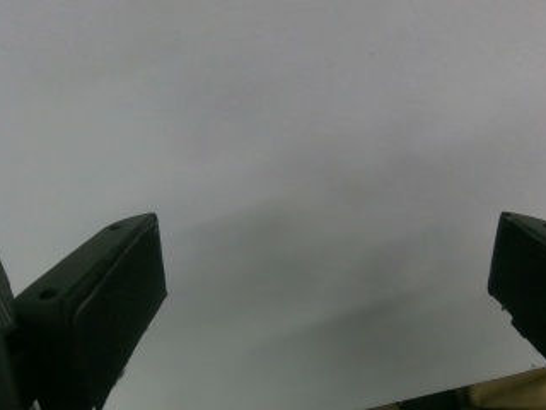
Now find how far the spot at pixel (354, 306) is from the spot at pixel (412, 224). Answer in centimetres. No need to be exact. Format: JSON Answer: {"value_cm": 4}
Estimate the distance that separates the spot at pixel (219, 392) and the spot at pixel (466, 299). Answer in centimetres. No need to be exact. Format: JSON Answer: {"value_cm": 11}
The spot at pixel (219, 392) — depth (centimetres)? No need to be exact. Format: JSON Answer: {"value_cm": 16}
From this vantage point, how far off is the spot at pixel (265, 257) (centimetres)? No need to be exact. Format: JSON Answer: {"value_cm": 15}
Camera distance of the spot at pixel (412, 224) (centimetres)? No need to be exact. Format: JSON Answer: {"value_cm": 14}
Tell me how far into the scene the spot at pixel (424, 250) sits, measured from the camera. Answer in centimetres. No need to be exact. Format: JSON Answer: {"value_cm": 15}
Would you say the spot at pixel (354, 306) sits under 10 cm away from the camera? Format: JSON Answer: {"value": false}
